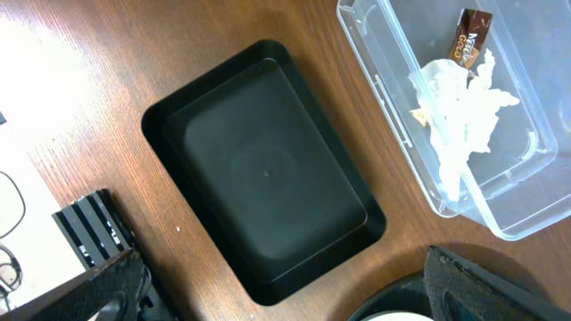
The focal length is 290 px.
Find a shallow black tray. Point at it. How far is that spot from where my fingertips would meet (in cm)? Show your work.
Where the fingertips would meet: pixel (283, 263), depth ~ 9.5 cm
Shallow black tray: pixel (238, 132), depth ~ 36.2 cm
Ahead = object depth - fingertip depth = 36.2 - 9.5 = 26.7 cm
Right of the fingertips ~ -5.8 cm
Down from the fingertips ~ -7.0 cm
Straight-line distance = sqrt(ahead**2 + right**2 + down**2) = sqrt(26.7**2 + (-5.8)**2 + (-7.0)**2) = 28.2 cm
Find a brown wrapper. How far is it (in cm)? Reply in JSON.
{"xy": [475, 21], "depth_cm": 35.4}
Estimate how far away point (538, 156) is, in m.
0.39
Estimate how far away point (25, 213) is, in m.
0.35
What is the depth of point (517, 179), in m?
0.38
